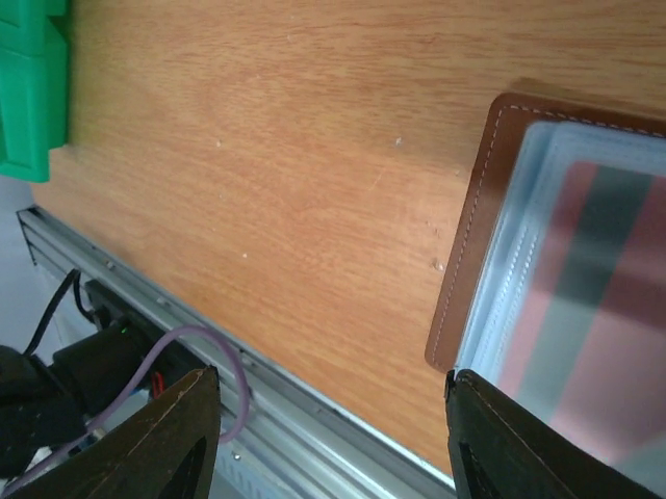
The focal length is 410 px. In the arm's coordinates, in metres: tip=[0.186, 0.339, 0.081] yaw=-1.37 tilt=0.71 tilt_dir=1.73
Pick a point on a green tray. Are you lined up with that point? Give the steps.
Green tray: pixel (33, 47)
Going straight down, the gripper lands at: (454, 288)
Gap right in the picture ≈ -0.260 m
Gap up in the picture ≈ 0.080 m
Picture right, in the arm's axes = (cos(yaw), sin(yaw)) = (cos(-1.37), sin(-1.37)) = (0.199, -0.980)
Picture up, in the arm's axes = (-sin(yaw), cos(yaw)) = (0.980, 0.199)
Move = gap right × picture right + gap up × picture up = -0.260 × (0.199, -0.980) + 0.080 × (0.980, 0.199) = (0.027, 0.271) m
Goal = tip + move = (0.186, 0.339) + (0.027, 0.271) = (0.213, 0.610) m
Length of the move = √(0.027² + 0.271²) = 0.272 m
Lined up (within 0.02 m)? 0.272 ≥ 0.02, so no
